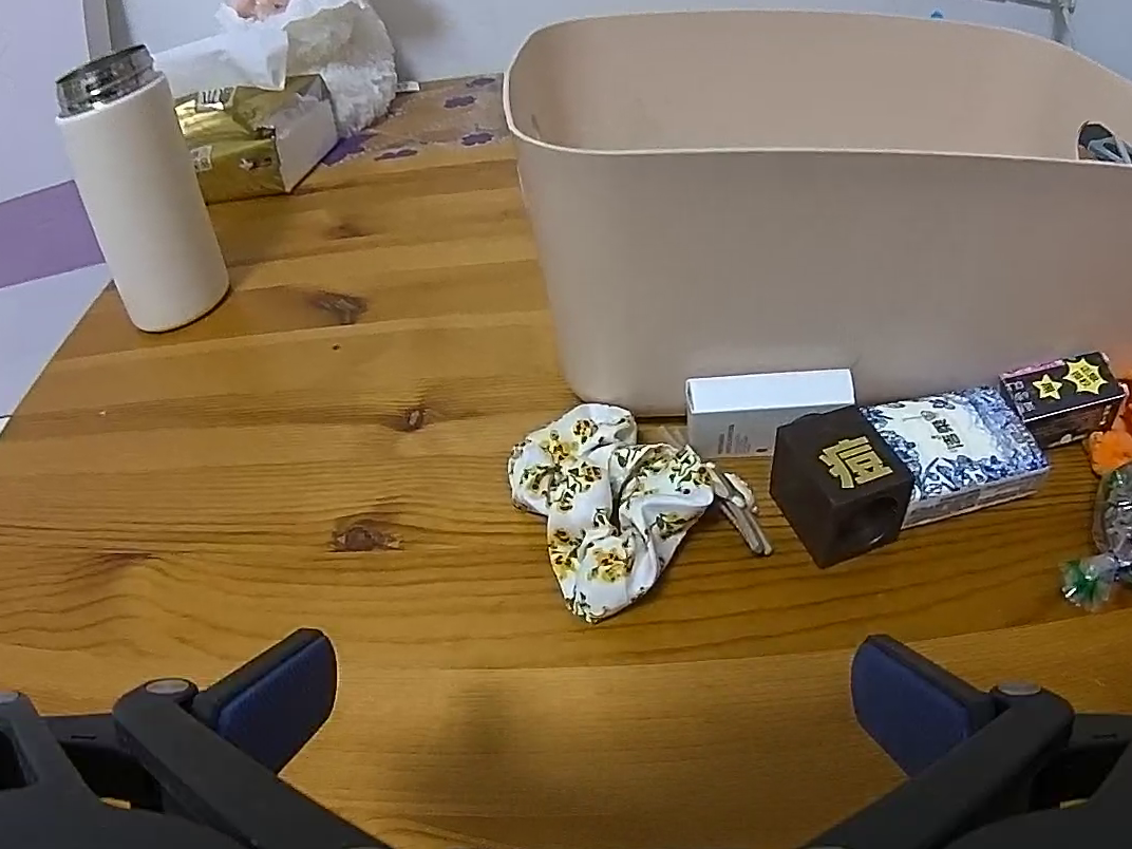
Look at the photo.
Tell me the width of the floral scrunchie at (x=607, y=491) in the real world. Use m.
~0.054 m.
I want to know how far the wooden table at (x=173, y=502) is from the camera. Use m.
~0.292 m.
